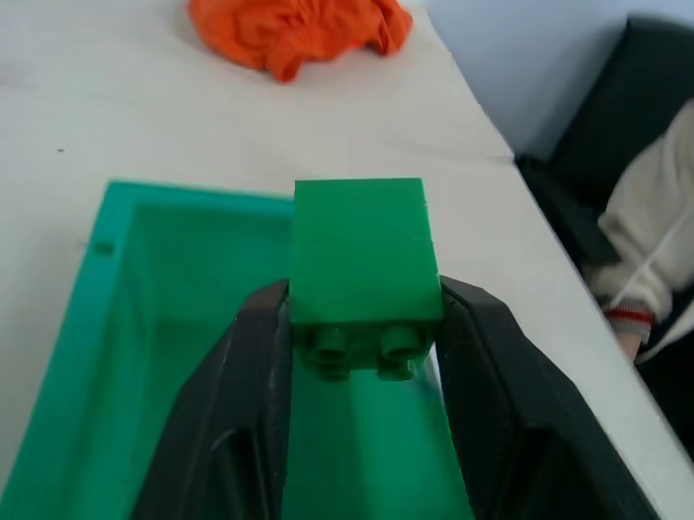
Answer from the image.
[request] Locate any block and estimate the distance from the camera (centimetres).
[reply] <364, 265>, 9 cm
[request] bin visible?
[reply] yes
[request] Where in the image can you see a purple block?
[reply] No purple block in view, so I can't say.
